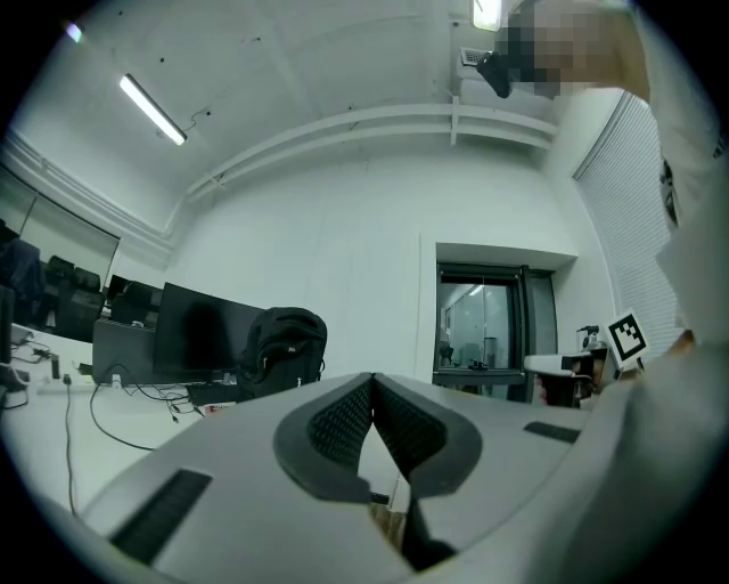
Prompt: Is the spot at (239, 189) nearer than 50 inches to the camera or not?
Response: no

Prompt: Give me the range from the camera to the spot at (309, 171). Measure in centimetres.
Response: 169.1

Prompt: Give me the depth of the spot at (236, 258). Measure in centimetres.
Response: 151.0

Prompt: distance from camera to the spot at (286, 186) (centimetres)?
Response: 169.6

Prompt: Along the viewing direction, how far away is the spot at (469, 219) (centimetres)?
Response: 110.2

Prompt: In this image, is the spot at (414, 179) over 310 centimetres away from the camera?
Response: no

